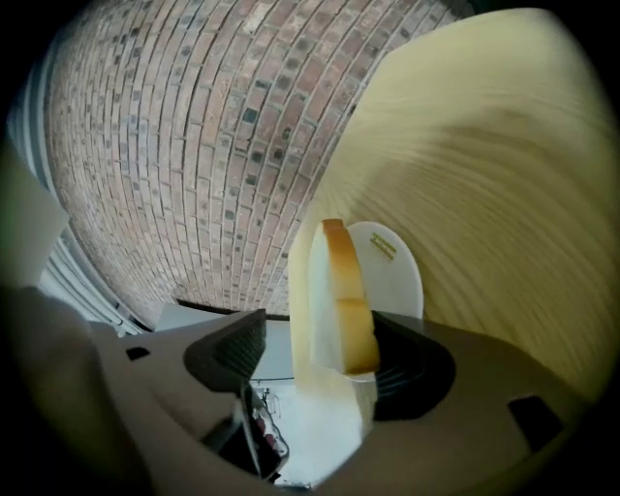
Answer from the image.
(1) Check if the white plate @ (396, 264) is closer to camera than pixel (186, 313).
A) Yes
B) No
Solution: A
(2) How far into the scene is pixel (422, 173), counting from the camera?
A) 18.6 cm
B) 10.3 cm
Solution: B
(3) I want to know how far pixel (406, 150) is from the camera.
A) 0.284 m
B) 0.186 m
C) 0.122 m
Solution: C
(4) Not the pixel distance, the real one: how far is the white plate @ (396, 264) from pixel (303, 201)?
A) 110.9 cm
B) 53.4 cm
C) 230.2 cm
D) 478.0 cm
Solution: B
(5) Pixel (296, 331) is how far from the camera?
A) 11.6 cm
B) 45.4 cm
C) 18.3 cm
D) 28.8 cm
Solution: D
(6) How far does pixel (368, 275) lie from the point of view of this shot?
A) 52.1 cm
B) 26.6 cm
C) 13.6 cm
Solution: C
